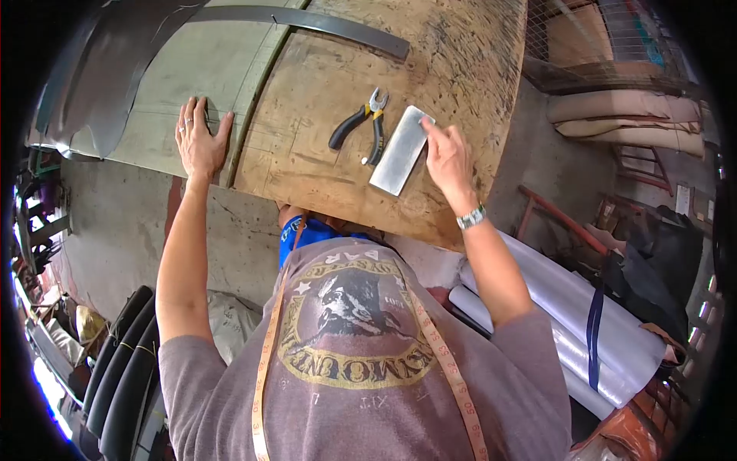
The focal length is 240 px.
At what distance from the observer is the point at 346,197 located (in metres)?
0.467

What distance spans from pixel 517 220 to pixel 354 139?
5.300 ft

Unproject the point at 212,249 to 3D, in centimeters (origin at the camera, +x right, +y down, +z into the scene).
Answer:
(-96.2, 6.0, 119.7)

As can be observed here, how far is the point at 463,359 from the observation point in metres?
0.225

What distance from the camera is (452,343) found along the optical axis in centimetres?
25.2

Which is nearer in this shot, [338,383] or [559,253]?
[338,383]

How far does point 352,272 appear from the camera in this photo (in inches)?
12.36

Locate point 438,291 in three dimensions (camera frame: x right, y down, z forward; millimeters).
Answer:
(461, 360, 1553)

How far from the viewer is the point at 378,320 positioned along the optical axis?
0.245 metres

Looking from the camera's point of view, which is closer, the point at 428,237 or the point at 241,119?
the point at 241,119

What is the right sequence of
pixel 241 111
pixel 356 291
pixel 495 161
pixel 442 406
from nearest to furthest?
pixel 442 406, pixel 356 291, pixel 241 111, pixel 495 161

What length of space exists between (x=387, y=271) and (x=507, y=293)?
19.7cm

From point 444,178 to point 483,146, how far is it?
8.31 inches

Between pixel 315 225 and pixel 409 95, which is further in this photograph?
pixel 315 225

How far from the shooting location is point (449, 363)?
0.673ft

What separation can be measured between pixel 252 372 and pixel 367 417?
0.146m

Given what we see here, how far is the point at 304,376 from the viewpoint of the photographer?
18.4cm

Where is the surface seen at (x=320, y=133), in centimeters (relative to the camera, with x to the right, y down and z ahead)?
(-9.8, -20.4, 41.5)

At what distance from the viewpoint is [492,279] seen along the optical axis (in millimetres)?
335

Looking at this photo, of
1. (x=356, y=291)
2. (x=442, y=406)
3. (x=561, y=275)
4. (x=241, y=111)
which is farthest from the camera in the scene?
(x=561, y=275)

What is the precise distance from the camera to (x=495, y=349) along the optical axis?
244mm

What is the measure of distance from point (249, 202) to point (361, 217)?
934 mm

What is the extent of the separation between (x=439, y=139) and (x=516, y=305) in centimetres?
30.7
